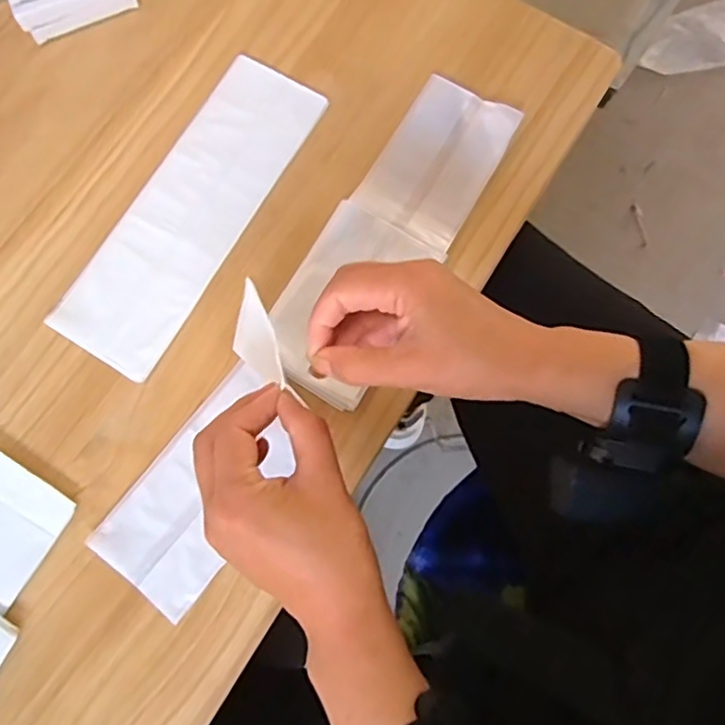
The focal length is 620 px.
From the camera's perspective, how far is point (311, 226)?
1.458 feet

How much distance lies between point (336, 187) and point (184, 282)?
5.13 inches

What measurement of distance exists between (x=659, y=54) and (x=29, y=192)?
107.3cm

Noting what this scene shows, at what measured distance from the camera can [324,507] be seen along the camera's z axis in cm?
29.0

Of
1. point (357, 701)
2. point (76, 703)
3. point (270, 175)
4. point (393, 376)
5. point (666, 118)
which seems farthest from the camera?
point (666, 118)

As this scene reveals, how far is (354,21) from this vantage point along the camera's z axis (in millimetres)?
479

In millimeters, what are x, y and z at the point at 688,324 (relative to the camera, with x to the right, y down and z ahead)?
(501, -61, 1022)

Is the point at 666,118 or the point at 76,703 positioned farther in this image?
the point at 666,118

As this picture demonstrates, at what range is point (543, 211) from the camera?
3.368 ft

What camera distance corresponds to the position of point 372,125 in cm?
46.4

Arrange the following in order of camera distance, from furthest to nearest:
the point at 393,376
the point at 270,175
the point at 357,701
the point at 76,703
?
the point at 270,175, the point at 76,703, the point at 393,376, the point at 357,701

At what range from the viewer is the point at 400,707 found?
0.890 feet

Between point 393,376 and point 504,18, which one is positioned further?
point 504,18

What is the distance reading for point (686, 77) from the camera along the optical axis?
42.92 inches

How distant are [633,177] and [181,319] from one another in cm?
88.7

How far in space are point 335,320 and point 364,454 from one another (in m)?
0.13

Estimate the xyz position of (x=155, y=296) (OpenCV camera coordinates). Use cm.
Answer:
(-14.7, -4.7, 42.6)

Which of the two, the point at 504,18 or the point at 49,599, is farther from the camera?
the point at 504,18

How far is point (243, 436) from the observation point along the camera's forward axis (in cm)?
30.0

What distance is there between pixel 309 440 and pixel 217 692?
0.638 feet

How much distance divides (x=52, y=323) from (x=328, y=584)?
27.2 cm

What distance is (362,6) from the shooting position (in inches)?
18.95

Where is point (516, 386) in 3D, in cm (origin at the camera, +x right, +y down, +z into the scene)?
(7.2, 1.1, 30.9)
